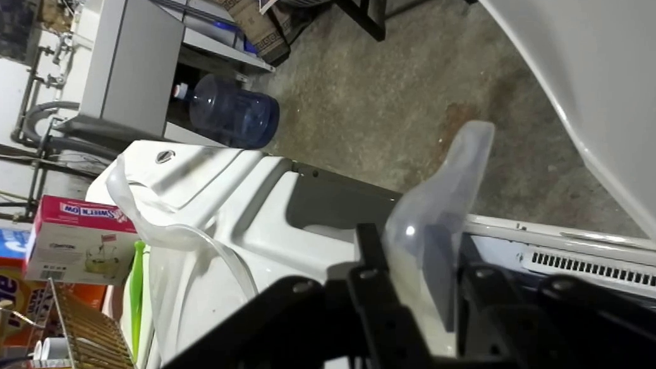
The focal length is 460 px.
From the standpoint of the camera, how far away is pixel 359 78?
78.85 inches

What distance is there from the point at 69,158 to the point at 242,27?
114.7 cm

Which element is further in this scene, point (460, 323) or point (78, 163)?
point (78, 163)

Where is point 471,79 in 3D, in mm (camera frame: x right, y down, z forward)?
(466, -341, 1537)

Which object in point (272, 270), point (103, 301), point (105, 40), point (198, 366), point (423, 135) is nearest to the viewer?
point (198, 366)

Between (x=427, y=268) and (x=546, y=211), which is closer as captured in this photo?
(x=427, y=268)

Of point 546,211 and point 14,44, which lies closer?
point 546,211

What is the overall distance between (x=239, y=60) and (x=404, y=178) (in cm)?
143.2

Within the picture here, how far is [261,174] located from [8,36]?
7.704 feet

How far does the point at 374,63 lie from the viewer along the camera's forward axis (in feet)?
6.36

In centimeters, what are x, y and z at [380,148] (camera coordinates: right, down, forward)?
(20.1, -13.7, 180.3)

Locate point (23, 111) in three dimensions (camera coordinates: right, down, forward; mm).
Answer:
(-1523, -365, 2307)

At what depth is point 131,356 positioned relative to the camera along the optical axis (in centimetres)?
66.1

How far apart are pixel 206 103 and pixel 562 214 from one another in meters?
1.70

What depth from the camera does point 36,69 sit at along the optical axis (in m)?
2.35

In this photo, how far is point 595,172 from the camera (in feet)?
0.89

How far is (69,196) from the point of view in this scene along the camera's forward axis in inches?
94.22

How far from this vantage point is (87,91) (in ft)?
6.30

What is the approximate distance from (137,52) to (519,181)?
1712 millimetres

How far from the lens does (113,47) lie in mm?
2017

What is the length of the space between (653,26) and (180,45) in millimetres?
2280

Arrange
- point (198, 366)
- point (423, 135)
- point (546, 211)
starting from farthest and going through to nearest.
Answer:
point (423, 135), point (546, 211), point (198, 366)

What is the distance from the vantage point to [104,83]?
1978 millimetres
